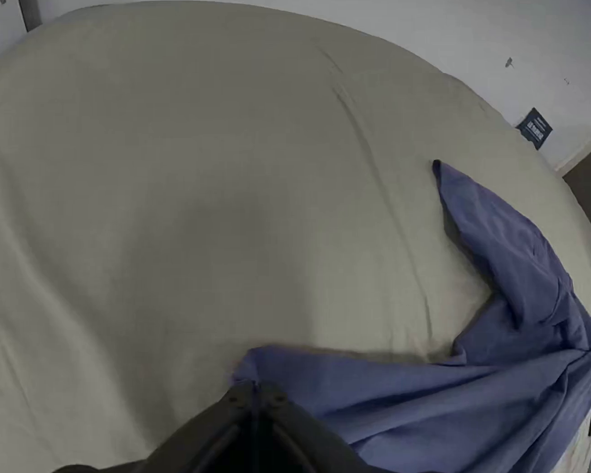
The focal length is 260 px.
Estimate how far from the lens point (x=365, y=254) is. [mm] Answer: 170 mm
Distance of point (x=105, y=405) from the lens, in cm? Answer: 8.5 cm
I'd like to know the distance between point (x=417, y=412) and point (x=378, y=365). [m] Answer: 0.048 m
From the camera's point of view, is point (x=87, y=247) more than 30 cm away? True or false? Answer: false
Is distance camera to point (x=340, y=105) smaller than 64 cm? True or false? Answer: true
